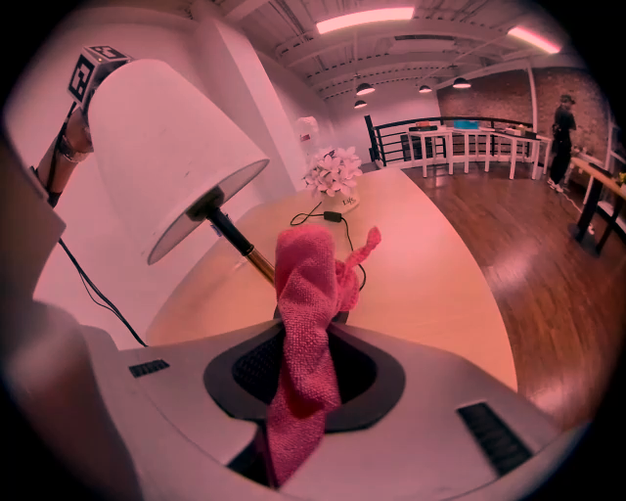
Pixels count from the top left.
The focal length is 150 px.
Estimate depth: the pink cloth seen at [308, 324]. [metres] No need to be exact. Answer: The depth is 0.08 m.
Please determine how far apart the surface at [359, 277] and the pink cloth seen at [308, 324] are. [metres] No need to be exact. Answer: approx 0.21 m
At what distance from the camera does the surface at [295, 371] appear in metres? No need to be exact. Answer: About 0.07 m.
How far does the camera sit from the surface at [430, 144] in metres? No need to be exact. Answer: 2.07 m, roughly.
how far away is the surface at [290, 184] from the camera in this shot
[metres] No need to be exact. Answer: Approximately 1.20 m.
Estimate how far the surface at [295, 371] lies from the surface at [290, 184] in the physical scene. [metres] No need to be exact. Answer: Around 1.29 m.
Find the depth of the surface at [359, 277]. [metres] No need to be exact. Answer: 0.27 m or so.
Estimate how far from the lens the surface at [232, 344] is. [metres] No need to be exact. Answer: Looks like 0.06 m.
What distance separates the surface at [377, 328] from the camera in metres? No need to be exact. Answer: The depth is 0.19 m.
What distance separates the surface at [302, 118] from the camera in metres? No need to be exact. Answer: That's 1.34 m.
